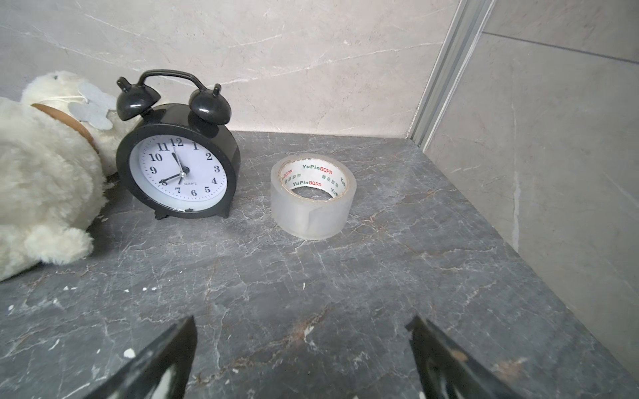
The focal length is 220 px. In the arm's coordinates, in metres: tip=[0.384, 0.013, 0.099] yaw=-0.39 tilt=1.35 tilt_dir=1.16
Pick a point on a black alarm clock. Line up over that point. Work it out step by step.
Black alarm clock: pixel (178, 154)
Spot straight below the gripper: (295, 389)
Gap right in the picture ≈ -0.123 m
Gap up in the picture ≈ 0.144 m
Picture right, in the arm's axes = (cos(yaw), sin(yaw)) = (cos(-0.39), sin(-0.39)) = (0.925, -0.380)
Picture up, in the arm's axes = (-sin(yaw), cos(yaw)) = (0.380, 0.925)
Move = gap right * picture right + gap up * picture up = -0.123 * (0.925, -0.380) + 0.144 * (0.380, 0.925) = (-0.059, 0.180) m
New position = tip + move = (0.384, 0.013) + (-0.059, 0.180) = (0.325, 0.193) m
Length of the move = sqrt((-0.059)^2 + 0.180^2) = 0.189 m
Already lined up (within 0.02 m)? 0.189 >= 0.02, so no
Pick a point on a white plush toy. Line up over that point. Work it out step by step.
White plush toy: pixel (54, 168)
Spot straight below the gripper: (295, 389)
Gap right in the picture ≈ -0.202 m
Gap up in the picture ≈ 0.106 m
Picture right, in the arm's axes = (cos(yaw), sin(yaw)) = (cos(-0.39), sin(-0.39)) = (0.925, -0.380)
Picture up, in the arm's axes = (-sin(yaw), cos(yaw)) = (0.380, 0.925)
Move = gap right * picture right + gap up * picture up = -0.202 * (0.925, -0.380) + 0.106 * (0.380, 0.925) = (-0.147, 0.175) m
New position = tip + move = (0.384, 0.013) + (-0.147, 0.175) = (0.237, 0.188) m
Length of the move = sqrt((-0.147)^2 + 0.175^2) = 0.229 m
Already lined up (within 0.02 m)? 0.229 >= 0.02, so no
